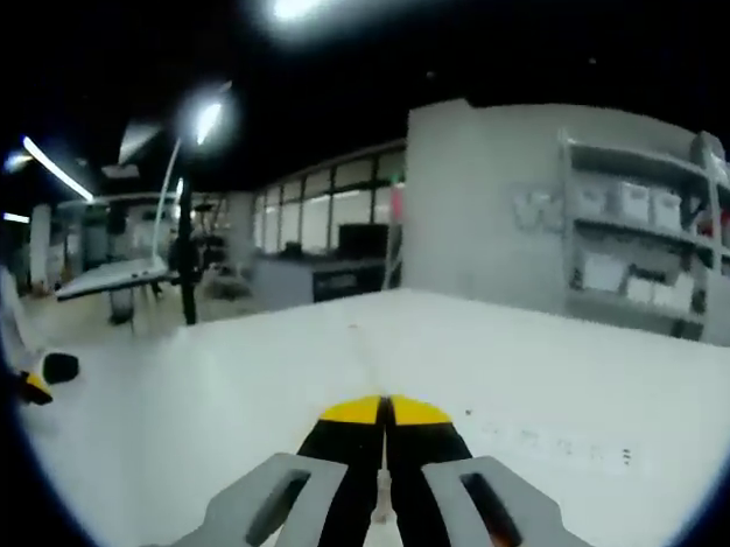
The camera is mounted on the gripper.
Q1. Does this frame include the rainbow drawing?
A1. no

Q2. Can you tell me which is farther away, the white table @ x=223, y=401 or the point at x=365, y=158?
A2. the point at x=365, y=158

Q3. From this vantage point, how far off is the point at x=449, y=279? Roughly is fine.
A3. roughly 8 feet

